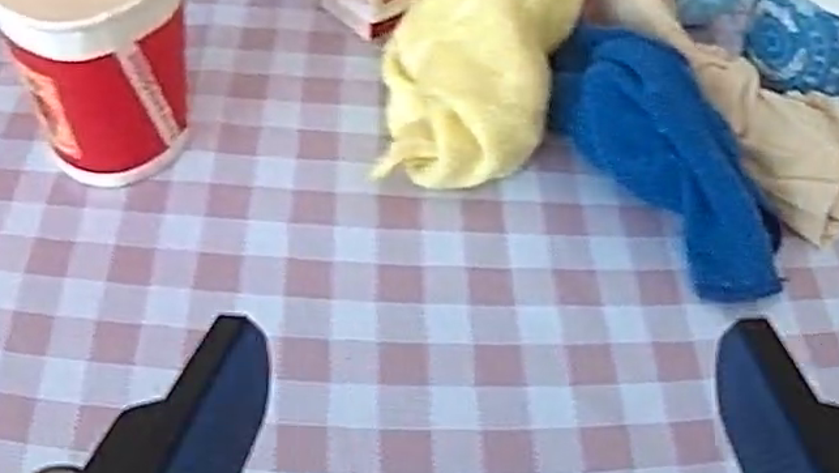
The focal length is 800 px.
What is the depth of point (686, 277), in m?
0.268
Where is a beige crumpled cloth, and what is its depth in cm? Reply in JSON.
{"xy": [808, 149], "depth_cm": 28.3}
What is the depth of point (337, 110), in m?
0.300
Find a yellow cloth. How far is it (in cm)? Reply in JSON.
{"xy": [482, 71], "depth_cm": 26.3}
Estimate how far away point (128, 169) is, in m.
0.252
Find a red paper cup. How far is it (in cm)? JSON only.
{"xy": [97, 34], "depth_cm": 20.1}
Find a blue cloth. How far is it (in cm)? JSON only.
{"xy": [671, 149], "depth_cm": 26.5}
